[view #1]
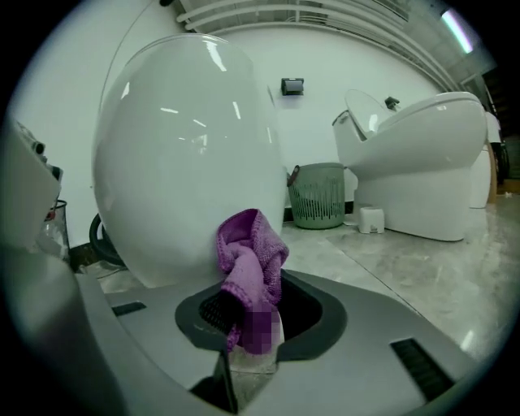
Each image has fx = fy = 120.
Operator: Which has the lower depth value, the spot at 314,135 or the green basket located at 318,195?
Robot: the green basket located at 318,195
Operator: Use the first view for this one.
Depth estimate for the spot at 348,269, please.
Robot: 8.9 inches
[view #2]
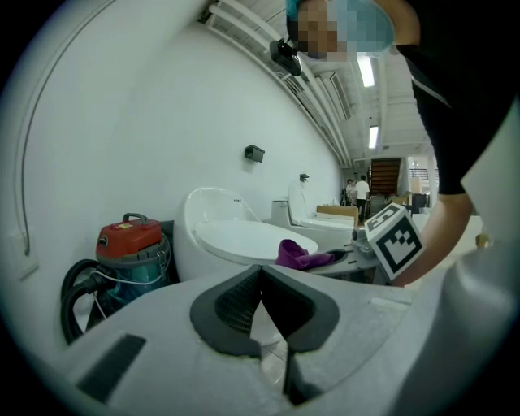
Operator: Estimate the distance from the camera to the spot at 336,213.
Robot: 90.3 inches
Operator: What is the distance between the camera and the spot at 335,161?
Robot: 160.3 inches
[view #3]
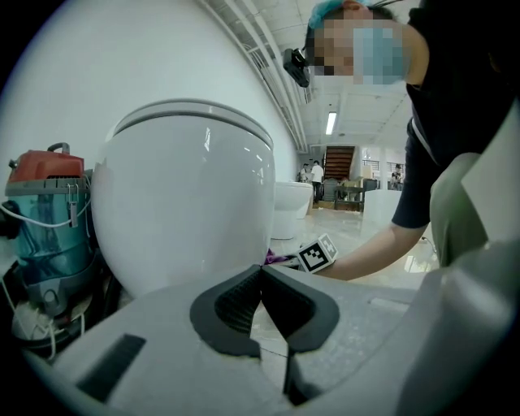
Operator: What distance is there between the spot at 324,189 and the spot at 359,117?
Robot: 122.8 inches
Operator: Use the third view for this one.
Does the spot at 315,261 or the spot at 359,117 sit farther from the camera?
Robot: the spot at 359,117
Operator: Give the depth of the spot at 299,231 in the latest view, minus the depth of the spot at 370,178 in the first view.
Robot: 30.0 inches
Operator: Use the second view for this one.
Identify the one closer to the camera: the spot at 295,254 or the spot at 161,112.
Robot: the spot at 295,254
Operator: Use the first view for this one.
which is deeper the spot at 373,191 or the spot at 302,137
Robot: the spot at 302,137
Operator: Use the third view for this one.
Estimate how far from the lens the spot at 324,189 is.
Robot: 197.2 inches
